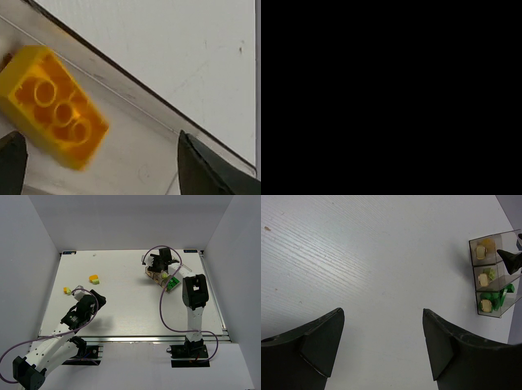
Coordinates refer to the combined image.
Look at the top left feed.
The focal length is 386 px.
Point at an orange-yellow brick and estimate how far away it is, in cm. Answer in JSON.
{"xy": [48, 109], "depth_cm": 18.2}
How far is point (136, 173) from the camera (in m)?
0.280
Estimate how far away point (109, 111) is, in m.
0.247
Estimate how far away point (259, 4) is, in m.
0.323
